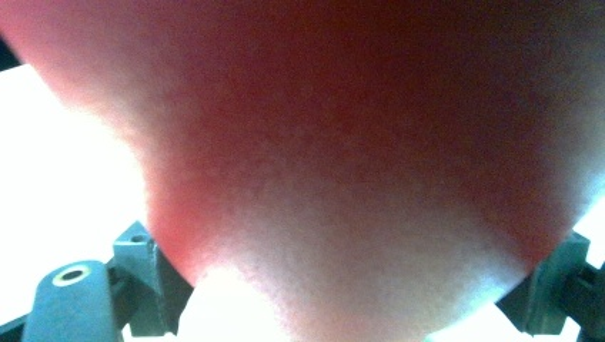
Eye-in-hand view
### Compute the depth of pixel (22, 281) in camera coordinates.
16.9 cm, roughly.

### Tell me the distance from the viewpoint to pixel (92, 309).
About 5.4 cm from the camera.

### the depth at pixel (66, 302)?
5.5 cm from the camera.

